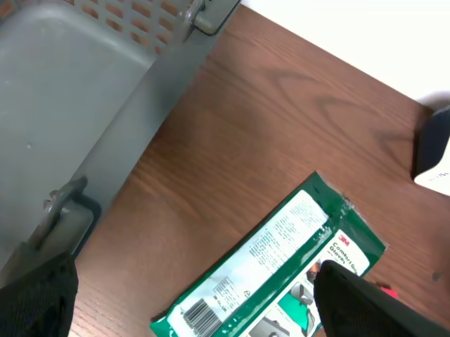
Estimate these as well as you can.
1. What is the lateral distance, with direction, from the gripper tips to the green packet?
Right by 6.9 cm.
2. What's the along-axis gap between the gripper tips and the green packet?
18.3 cm.
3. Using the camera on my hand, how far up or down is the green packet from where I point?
Down by 22.2 cm.
